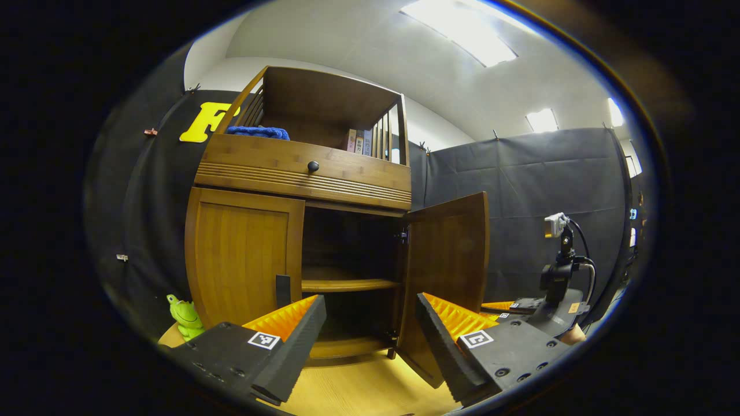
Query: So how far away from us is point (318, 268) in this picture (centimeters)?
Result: Roughly 60.3 cm.
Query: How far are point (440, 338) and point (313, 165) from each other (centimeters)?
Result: Roughly 42.1 cm.
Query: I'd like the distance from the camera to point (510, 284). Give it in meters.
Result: Roughly 0.698 m.
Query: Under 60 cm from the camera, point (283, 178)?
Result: Yes.
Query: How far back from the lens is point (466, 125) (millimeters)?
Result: Roughly 2168 mm.
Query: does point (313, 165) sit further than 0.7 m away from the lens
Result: No.
